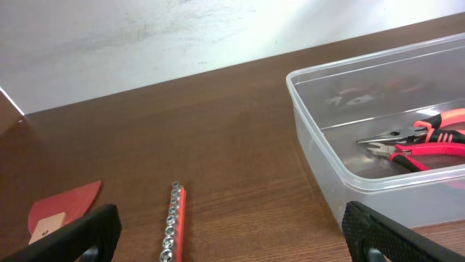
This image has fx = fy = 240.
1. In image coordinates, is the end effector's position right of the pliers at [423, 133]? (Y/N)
N
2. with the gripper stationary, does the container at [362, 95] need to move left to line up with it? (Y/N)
Y
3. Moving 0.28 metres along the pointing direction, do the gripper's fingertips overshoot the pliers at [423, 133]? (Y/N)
Y
